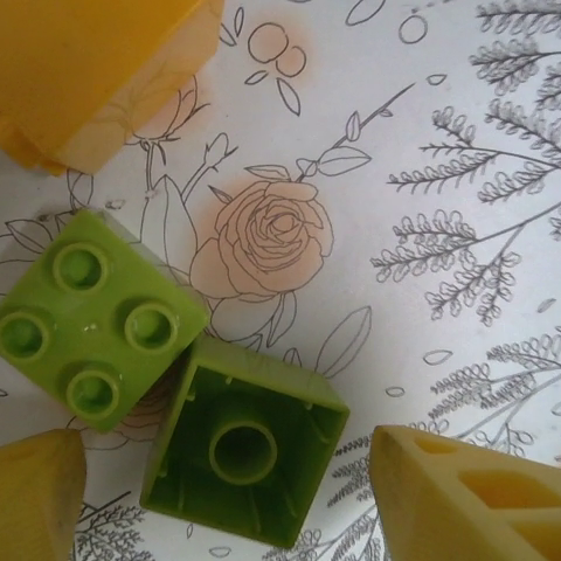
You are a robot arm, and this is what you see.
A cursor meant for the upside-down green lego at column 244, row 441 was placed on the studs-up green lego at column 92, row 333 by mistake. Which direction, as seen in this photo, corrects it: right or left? right
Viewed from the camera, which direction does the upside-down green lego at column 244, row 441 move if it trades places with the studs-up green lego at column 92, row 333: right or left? left
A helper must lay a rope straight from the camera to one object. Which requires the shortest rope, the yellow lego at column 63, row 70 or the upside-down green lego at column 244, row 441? the yellow lego
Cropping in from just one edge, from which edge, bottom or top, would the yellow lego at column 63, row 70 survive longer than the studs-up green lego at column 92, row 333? bottom
